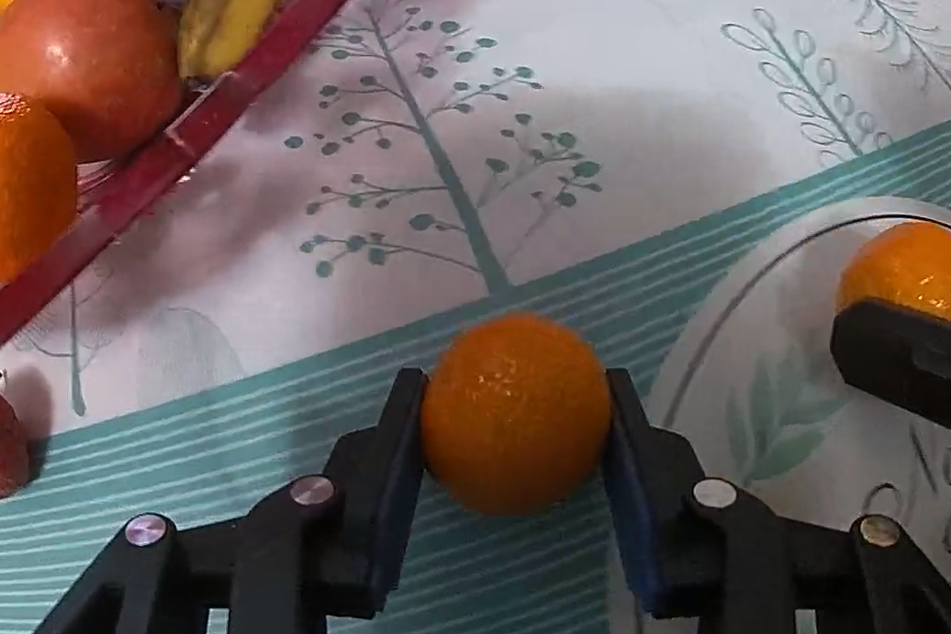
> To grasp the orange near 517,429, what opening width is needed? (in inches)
1.4 in.
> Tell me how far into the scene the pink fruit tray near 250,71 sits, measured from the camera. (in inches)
3.4 in.
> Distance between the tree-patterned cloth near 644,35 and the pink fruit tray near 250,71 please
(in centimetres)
13.8 cm.
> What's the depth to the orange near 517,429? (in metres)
0.092 m.
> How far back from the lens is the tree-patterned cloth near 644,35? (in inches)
7.1 in.
